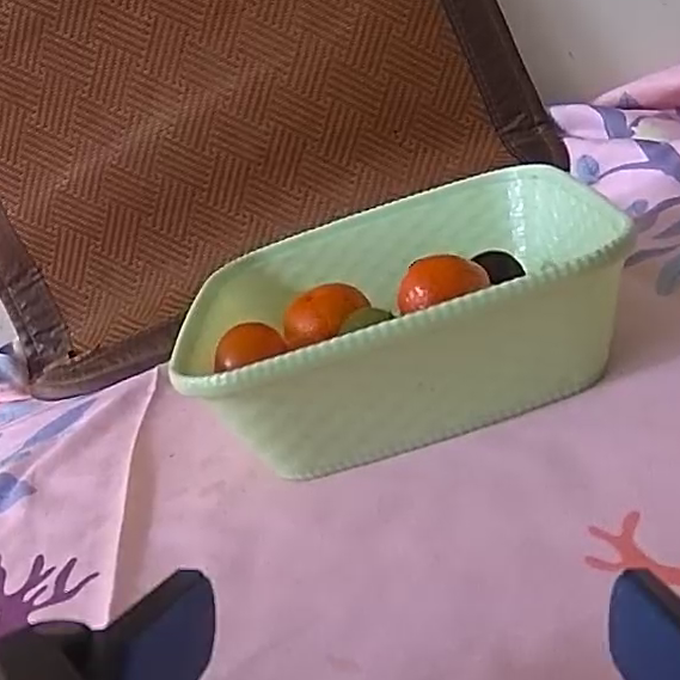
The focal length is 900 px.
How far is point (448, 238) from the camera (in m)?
0.44
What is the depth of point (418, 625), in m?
0.24
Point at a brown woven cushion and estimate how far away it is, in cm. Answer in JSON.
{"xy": [232, 32], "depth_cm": 53.4}
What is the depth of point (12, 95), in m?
0.53
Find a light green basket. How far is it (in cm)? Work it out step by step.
Position in the image: (424, 378)
Edge pixels: (191, 396), (626, 251)
Span in the image = √((626 − 191)² + (396 − 251)²) = 459 px
Real span ≈ 15.2 cm
Distance = focal length × real span ÷ span in the image = 900 × 15.2 ÷ 459 = 29.8 cm
